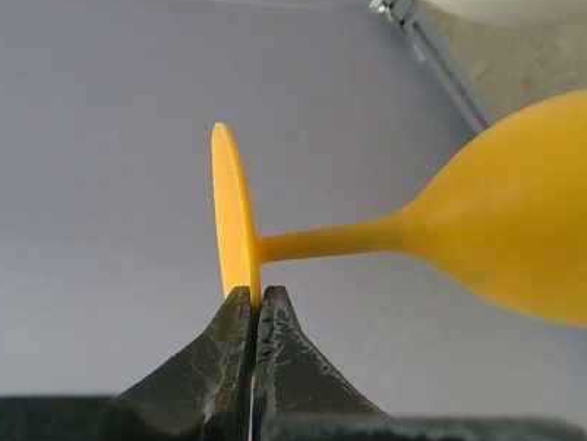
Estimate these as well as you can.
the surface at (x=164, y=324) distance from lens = 380mm.
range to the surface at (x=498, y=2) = 331mm.
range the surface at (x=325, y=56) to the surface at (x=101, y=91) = 255mm.
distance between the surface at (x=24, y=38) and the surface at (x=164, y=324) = 282mm.
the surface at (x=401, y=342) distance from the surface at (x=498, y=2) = 251mm.
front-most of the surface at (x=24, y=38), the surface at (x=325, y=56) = The surface at (x=24, y=38).
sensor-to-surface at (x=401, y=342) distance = 442mm.
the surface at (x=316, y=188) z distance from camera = 503mm.
